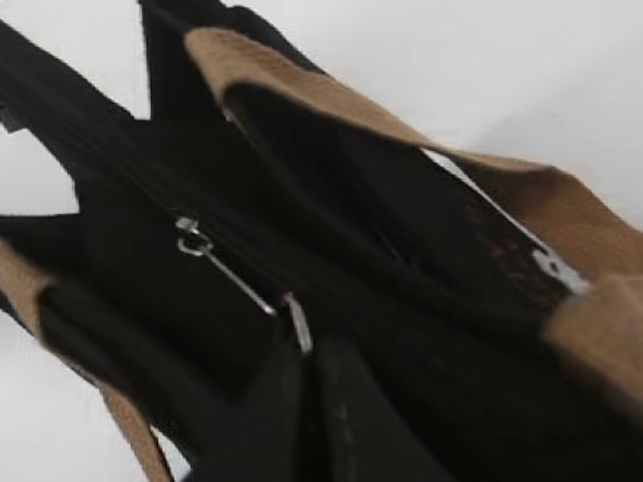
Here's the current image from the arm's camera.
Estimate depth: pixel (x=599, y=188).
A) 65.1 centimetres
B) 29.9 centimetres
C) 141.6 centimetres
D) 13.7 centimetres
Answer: B)
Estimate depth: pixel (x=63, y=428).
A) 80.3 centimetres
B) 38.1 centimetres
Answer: B)
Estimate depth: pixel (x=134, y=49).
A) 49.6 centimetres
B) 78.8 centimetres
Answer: A)
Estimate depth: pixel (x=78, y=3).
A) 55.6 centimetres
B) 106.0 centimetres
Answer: A)
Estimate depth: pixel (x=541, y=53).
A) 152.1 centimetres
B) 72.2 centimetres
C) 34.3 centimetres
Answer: C)
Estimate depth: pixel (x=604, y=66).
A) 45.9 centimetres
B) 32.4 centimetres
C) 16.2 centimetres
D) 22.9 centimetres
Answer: B)
